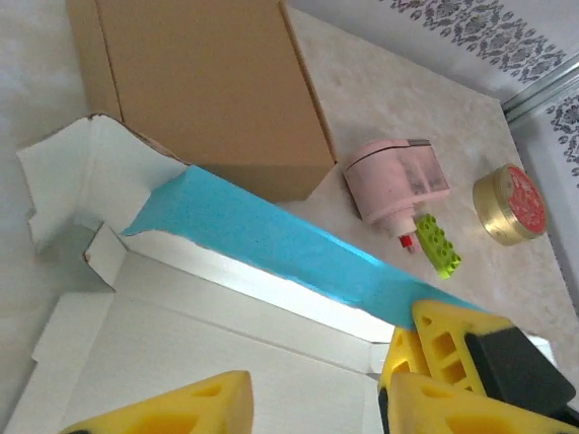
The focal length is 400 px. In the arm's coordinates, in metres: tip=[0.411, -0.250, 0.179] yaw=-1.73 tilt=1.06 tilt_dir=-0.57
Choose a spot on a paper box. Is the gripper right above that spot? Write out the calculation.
Paper box: pixel (223, 334)
Going straight down, the gripper lands at: (140, 421)
Offset right in the picture ≈ 0.040 m
Offset up in the picture ≈ 0.054 m
Picture right, in the arm's axes = (cos(yaw), sin(yaw)) = (cos(-1.73), sin(-1.73)) = (-0.159, -0.987)
Picture up, in the arm's axes = (-sin(yaw), cos(yaw)) = (0.987, -0.159)
Move = offset right · picture right + offset up · picture up = 0.040 · (-0.159, -0.987) + 0.054 · (0.987, -0.159) = (0.047, -0.048) m
New position = tip + move = (0.411, -0.250) + (0.047, -0.048) = (0.458, -0.298) m
Length of the move = √(0.047² + (-0.048)²) = 0.067 m
Lined up (within 0.02 m)? 0.067 ≥ 0.02, so no
